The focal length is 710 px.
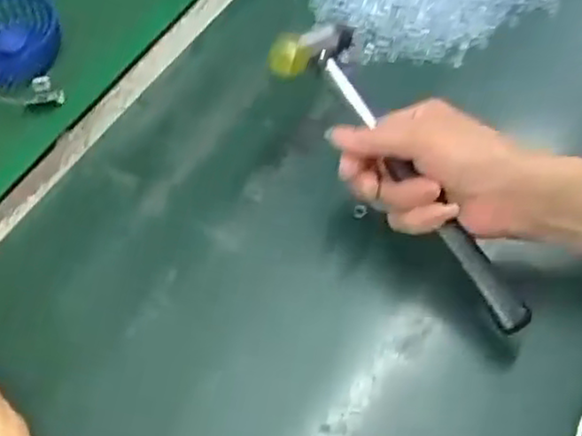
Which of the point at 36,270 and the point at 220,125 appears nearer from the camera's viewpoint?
the point at 36,270

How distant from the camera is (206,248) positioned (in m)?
0.50

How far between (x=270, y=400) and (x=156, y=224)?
0.15 m

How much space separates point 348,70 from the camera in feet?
1.92

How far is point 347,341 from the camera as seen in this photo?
480 millimetres

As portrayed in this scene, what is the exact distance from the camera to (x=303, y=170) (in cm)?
53.0

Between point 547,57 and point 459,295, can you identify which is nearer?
point 459,295

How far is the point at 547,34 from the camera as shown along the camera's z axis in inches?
24.18

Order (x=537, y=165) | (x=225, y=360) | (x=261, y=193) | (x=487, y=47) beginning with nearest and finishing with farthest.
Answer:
(x=537, y=165)
(x=225, y=360)
(x=261, y=193)
(x=487, y=47)

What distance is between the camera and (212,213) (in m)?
0.52

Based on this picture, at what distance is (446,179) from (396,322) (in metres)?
0.11

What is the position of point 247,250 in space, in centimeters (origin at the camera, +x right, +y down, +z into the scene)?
(-3.1, 2.3, 50.3)

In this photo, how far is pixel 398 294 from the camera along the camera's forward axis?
501 millimetres

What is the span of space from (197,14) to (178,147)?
14.5 centimetres

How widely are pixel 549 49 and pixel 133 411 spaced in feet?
1.49

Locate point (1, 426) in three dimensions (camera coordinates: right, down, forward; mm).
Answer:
(-172, 124, 404)

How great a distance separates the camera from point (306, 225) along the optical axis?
51.3 centimetres

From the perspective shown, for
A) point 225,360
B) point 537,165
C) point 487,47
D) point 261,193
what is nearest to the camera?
point 537,165

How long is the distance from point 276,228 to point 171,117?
13.5 cm

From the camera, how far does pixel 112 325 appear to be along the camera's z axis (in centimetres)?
46.0

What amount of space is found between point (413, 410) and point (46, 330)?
9.67 inches

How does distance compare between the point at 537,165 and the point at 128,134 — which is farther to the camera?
the point at 128,134

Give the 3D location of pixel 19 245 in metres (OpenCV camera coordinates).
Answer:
(-0.194, 0.019, 0.494)
